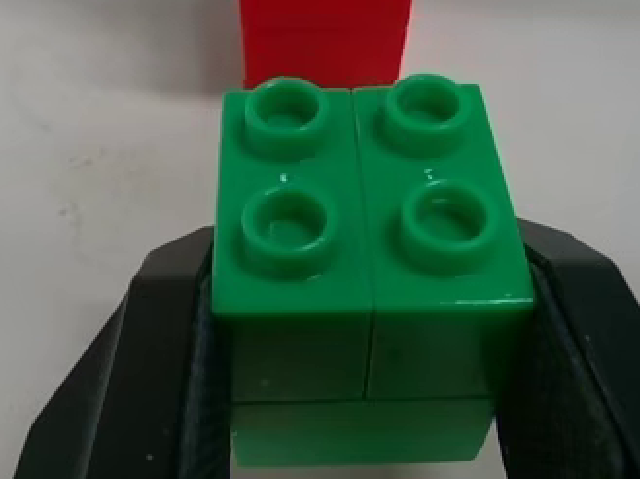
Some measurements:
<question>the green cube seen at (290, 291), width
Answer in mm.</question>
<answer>16 mm</answer>
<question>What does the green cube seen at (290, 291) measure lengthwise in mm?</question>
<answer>38 mm.</answer>
